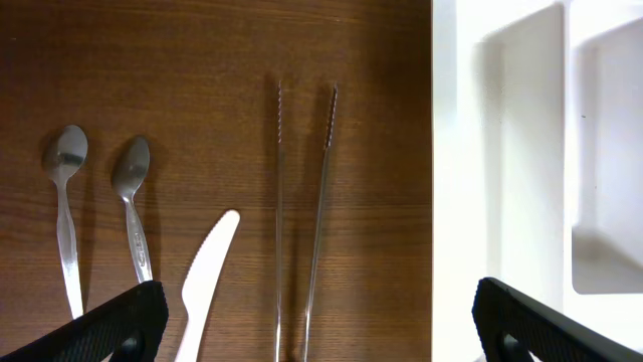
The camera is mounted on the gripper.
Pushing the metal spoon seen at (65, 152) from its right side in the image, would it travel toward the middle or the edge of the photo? the edge
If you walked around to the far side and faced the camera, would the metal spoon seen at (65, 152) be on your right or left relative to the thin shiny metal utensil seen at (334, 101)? right
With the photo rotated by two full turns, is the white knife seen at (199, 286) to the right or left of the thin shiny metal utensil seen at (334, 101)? left
